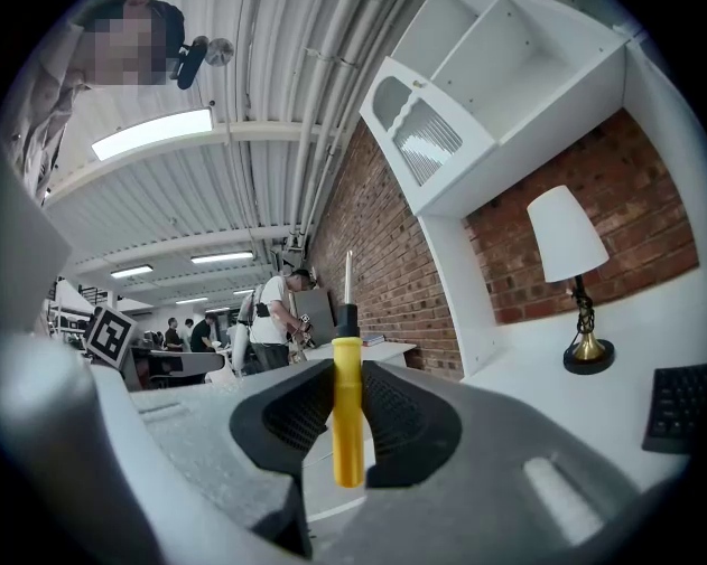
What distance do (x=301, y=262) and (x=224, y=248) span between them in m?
1.75

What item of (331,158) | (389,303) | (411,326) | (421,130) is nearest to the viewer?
(421,130)

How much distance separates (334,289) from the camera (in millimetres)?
2346

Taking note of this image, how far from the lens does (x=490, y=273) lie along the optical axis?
56.8 centimetres

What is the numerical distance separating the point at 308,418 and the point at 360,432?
1.55 inches

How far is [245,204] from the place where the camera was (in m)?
2.13

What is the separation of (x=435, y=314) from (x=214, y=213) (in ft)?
10.40

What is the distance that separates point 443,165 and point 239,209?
287.3 centimetres

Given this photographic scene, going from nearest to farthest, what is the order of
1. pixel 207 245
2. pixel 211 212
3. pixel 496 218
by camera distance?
pixel 496 218
pixel 211 212
pixel 207 245

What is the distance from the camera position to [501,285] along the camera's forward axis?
53.1cm

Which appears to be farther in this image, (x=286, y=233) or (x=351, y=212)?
(x=286, y=233)

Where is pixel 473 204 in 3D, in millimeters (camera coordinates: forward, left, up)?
(478, -410, 266)

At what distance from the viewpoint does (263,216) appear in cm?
258.8

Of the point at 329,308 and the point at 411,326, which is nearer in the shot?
the point at 411,326

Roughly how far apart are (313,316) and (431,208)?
2.12m

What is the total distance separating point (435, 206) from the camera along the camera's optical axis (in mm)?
458

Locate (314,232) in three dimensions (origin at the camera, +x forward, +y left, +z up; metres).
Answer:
(2.904, 0.699, 0.900)

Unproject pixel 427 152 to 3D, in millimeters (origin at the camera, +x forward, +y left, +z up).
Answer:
(390, -212, 369)

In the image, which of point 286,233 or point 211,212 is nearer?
point 211,212

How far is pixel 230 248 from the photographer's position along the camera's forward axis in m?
3.11

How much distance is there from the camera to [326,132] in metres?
1.16

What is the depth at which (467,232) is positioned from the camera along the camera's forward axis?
623 millimetres

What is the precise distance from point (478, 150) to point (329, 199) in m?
2.00
